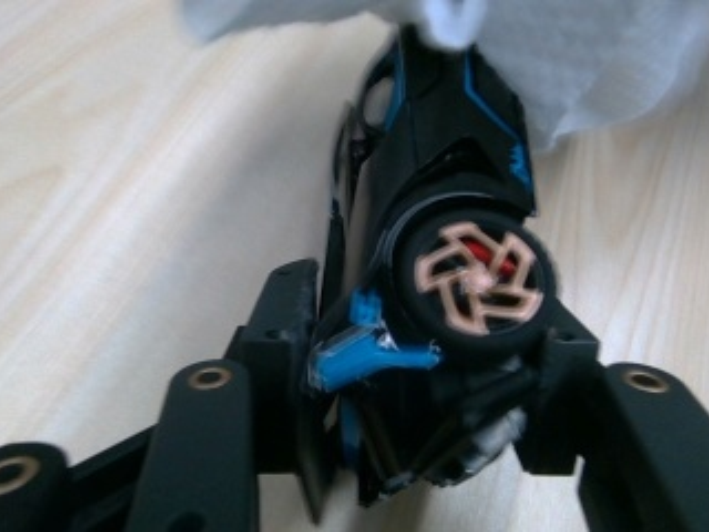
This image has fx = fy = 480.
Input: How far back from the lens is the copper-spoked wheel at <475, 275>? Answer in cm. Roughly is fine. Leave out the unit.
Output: 7
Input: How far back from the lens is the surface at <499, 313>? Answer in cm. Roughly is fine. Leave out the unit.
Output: 7
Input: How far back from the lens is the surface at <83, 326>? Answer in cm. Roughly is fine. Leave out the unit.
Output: 13
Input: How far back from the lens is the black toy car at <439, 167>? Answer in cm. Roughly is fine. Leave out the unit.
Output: 8
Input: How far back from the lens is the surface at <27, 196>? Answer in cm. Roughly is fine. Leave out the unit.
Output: 14
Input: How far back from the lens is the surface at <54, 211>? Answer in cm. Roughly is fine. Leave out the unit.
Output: 14
